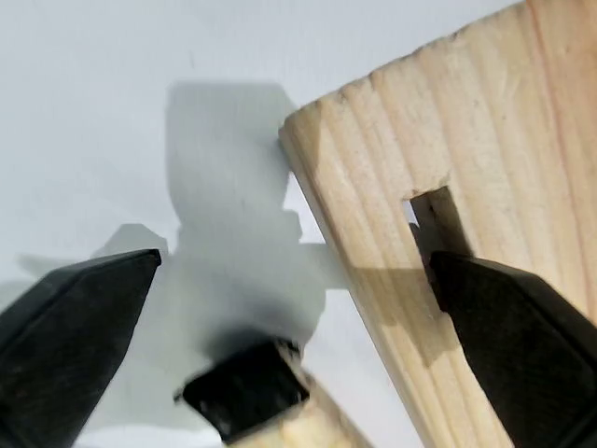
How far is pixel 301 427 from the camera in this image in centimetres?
12.1

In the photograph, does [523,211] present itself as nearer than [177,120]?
Yes

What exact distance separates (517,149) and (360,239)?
0.186 ft

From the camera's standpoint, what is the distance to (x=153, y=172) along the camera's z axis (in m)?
0.12

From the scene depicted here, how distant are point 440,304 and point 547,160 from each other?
0.191 feet

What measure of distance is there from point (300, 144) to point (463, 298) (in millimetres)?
68

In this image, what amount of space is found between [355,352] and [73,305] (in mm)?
122

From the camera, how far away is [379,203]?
92mm

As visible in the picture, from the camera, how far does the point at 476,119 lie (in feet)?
0.29

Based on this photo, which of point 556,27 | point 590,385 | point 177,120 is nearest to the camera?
point 590,385

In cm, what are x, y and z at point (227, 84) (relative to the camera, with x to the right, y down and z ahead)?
(-2.9, -6.6, 12.0)

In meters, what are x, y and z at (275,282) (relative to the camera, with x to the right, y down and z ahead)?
(-0.010, 0.020, 0.135)

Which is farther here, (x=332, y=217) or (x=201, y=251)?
(x=201, y=251)

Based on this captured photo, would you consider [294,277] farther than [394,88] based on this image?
Yes

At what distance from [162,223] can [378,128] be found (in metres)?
0.10

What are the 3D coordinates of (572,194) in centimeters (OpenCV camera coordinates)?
(9.3, -1.5, 9.5)

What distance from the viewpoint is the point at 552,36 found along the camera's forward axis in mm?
83

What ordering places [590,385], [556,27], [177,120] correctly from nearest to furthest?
[590,385] → [556,27] → [177,120]

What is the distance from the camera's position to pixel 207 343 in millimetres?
135

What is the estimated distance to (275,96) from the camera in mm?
123

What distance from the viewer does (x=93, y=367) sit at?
71 mm

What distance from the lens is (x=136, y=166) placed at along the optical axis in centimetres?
12.2

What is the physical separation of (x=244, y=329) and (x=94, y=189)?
0.09m
